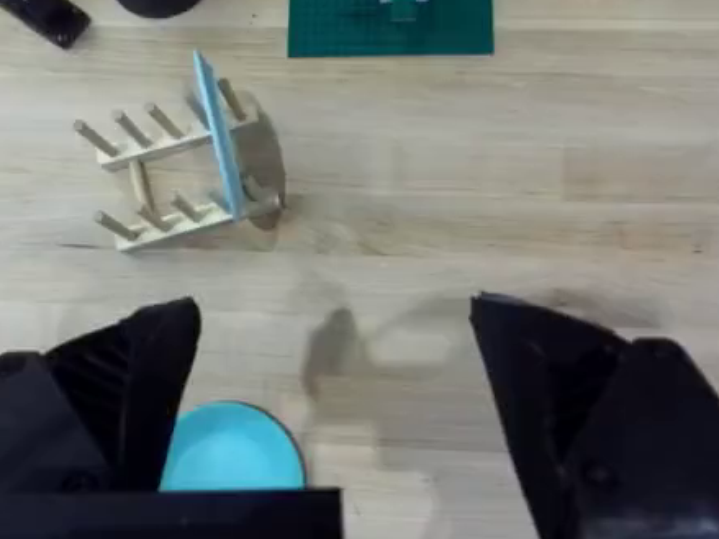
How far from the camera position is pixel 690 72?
1.507 feet

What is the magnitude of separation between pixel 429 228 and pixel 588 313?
0.128 m

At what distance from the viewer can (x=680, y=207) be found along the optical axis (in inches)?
17.51

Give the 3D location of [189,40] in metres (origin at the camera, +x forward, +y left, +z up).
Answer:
(0.474, 0.137, 0.185)

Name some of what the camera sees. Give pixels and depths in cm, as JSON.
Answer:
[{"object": "turquoise plate", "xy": [230, 448], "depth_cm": 42.1}]

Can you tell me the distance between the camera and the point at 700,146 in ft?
1.480

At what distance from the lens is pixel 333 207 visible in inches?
17.75

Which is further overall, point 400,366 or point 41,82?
point 41,82

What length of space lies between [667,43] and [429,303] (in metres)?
0.269

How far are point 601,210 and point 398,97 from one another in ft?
0.566

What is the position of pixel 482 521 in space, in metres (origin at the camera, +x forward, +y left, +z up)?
(0.415, -0.084, -0.173)

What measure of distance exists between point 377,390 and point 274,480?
0.313 feet

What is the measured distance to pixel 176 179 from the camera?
17.98 inches

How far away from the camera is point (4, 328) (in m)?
0.443

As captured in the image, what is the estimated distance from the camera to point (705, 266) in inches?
17.25

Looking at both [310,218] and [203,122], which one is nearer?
[203,122]

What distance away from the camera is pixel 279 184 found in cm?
45.4
